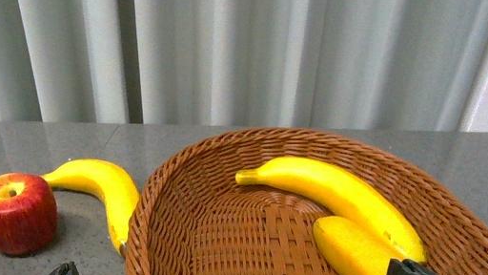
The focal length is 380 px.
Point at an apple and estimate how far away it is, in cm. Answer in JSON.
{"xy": [14, 204], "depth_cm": 32.5}
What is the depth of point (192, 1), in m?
0.569
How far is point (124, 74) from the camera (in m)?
0.618
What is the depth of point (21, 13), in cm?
56.9
